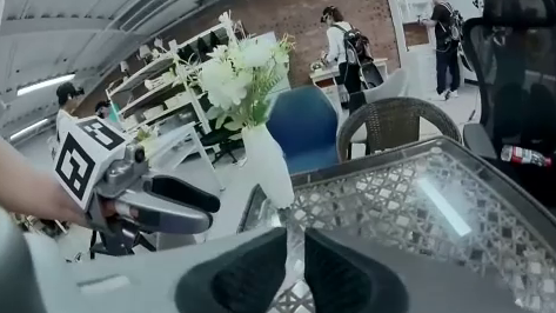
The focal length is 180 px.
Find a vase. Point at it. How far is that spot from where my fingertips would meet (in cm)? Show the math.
Where the fingertips would meet: pixel (287, 221), depth ≈ 10.7 cm
Vase: pixel (265, 154), depth ≈ 34.6 cm
Ahead = object depth - fingertip depth = 34.6 - 10.7 = 23.9 cm
Right of the fingertips ≈ -5.9 cm
Down from the fingertips ≈ -2.0 cm
Distance = sqrt(ahead^2 + right^2 + down^2) = sqrt(23.9^2 + (-5.9)^2 + (-2.0)^2) = 24.7 cm
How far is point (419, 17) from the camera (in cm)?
238.5
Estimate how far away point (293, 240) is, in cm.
33.6
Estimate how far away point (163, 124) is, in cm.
274.3
